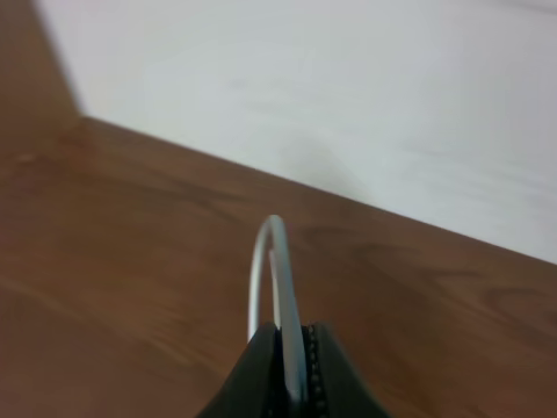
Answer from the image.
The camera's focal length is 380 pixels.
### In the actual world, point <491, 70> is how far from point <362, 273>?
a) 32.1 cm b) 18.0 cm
a

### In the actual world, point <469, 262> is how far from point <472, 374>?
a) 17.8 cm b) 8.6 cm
a

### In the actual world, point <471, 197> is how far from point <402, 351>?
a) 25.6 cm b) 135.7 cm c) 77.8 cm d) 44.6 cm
a

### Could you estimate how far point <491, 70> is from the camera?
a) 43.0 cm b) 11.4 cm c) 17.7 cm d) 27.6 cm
a

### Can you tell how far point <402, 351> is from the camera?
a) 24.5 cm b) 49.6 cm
b

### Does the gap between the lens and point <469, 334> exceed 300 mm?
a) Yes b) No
a

